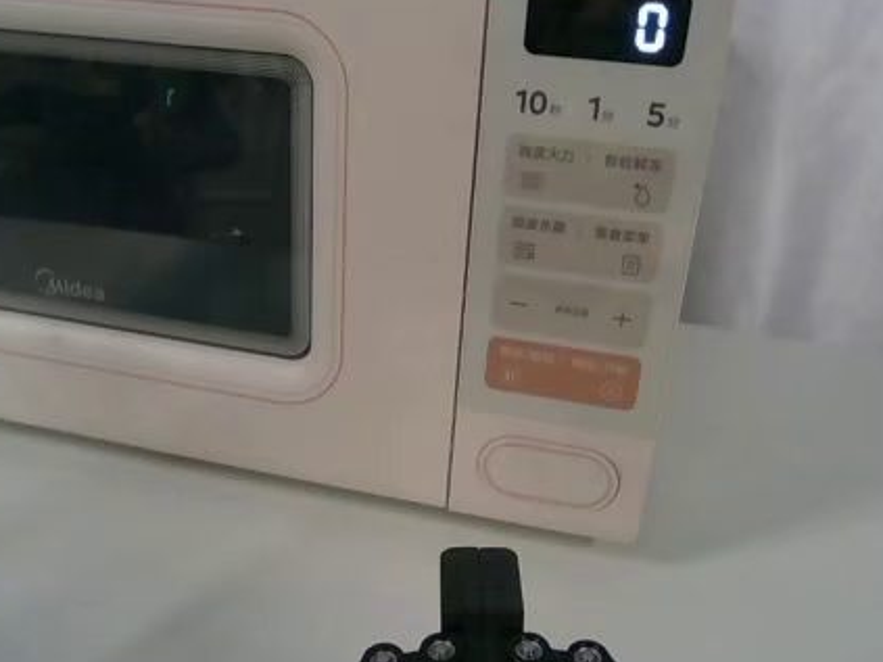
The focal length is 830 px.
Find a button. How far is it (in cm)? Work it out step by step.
Location: (529, 468)
Opposite edges: (478, 462), (618, 484)
Size in pixels = √((618 - 478)² + (484 - 462)²) = 142 px
Actual size ≈ 5.7 cm
Distance = focal length · actual size / size in pixels = 830 · 5.7 / 142 = 33.3 cm
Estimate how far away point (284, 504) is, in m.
0.37
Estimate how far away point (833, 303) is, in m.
0.64
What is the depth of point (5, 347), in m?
0.38
